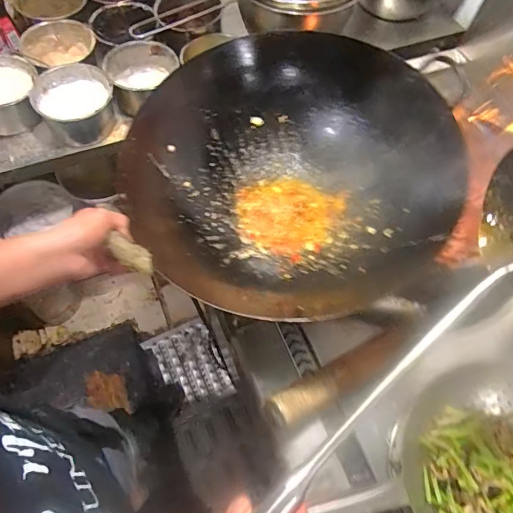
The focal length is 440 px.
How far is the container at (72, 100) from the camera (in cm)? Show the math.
Edge pixels: (31, 104), (114, 105)
True size ≈ 17.2 cm
Size in the image = √((114 - 31)² + (105 - 104)²) = 83 px
Distance = focal length · true size / size in the image = 440 · 17.2 / 83 = 91.2 cm
